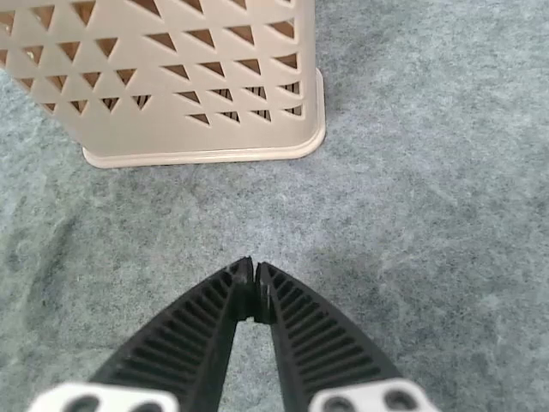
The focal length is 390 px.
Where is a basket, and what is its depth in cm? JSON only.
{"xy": [171, 86], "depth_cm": 16.9}
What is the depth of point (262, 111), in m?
0.185
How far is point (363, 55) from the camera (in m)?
0.239
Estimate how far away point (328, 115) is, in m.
0.220
